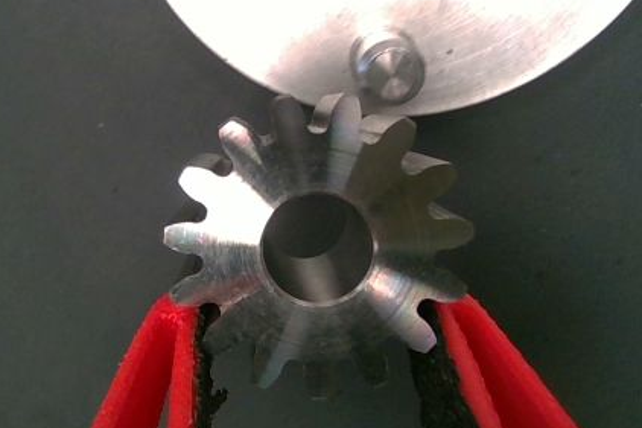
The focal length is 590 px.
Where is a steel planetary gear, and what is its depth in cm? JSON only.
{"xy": [312, 264], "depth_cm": 8.9}
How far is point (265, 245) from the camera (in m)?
0.084
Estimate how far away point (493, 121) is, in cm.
15.5
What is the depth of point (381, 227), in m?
0.080
